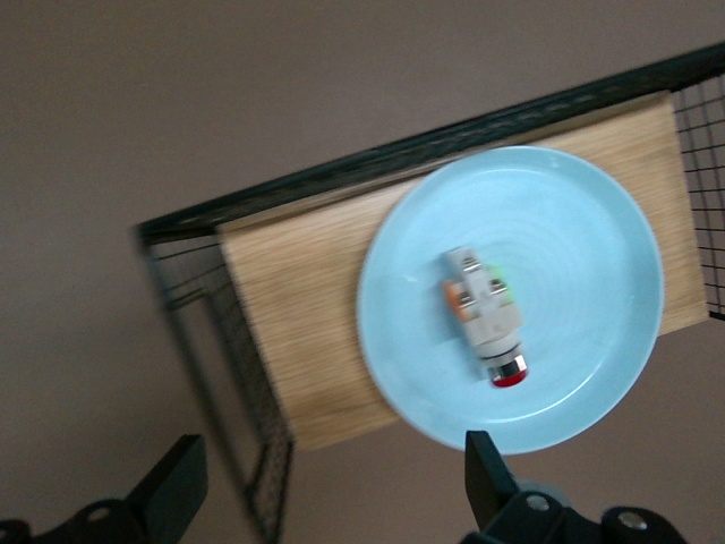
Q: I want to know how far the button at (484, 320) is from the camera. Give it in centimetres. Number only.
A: 24.9
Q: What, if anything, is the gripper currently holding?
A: Nothing
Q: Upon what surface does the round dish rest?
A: A light wooden board
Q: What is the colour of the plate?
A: The plate is light blue.
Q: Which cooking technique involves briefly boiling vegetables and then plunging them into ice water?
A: Blanching
